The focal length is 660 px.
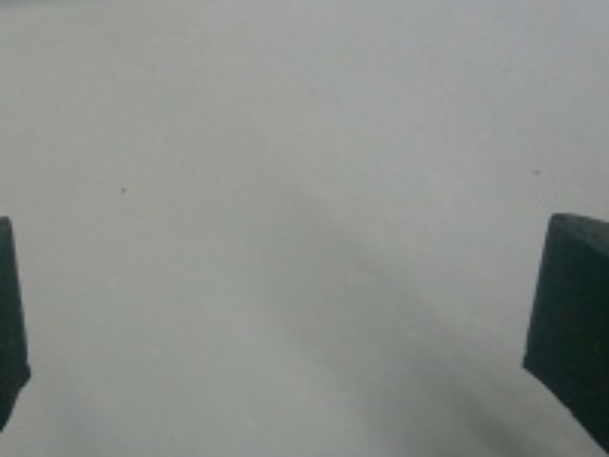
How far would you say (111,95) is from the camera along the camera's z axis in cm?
21.4

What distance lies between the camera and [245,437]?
0.150 m

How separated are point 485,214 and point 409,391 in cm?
4.7

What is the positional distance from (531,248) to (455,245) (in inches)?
0.65

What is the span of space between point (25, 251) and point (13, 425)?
2.10 inches

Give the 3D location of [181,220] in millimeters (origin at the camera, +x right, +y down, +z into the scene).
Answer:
(-35, -2, 183)

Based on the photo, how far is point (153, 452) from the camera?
152 mm

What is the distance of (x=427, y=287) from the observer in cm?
15.8

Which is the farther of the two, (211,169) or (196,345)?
(211,169)

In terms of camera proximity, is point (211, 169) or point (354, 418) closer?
point (354, 418)

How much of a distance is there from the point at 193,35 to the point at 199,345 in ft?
0.355

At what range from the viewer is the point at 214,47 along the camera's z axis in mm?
212

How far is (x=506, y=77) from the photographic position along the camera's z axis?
0.181 m

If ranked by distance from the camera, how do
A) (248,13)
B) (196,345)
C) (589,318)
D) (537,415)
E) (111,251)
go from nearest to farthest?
(589,318) < (537,415) < (196,345) < (111,251) < (248,13)

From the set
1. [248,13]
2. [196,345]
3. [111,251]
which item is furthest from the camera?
[248,13]

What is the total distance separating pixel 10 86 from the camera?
0.750 ft

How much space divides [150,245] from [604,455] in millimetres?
119

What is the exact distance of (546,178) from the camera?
16.4cm

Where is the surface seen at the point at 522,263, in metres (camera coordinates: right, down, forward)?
(0.049, 0.008, 0.155)

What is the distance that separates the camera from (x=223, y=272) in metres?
0.172

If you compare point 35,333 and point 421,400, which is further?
point 35,333

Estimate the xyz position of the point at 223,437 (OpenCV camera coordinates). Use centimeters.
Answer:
(-1.9, 4.9, 15.1)

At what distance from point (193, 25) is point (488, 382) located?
14.7cm
